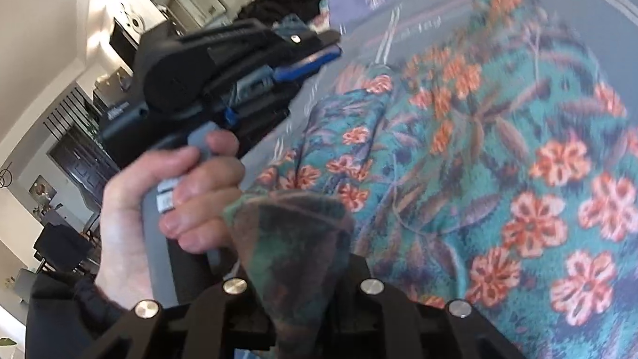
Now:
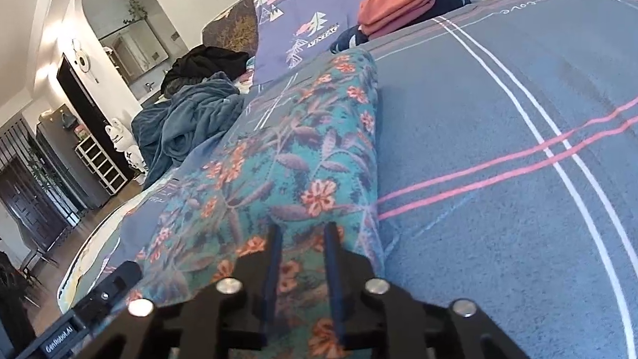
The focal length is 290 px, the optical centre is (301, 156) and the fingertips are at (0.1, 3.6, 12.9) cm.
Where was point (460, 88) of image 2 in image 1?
[620, 35]
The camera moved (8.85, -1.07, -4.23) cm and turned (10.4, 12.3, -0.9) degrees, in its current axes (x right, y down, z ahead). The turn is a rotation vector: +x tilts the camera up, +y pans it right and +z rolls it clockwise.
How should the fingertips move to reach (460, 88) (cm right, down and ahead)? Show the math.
Same point in image 1: (620, 35)
Lens distortion: too large to triangulate
Depth ≈ 19.5 cm
Right of the camera ≈ 12.4 cm
Down from the camera ≈ -5.3 cm
From the fingertips = (right, down, depth) - fingertips = (12.4, -5.3, 19.5) - (0.1, 3.6, 12.9) = (12.3, -8.9, 6.6) cm
If I closed now, would that point be between the fingertips? no
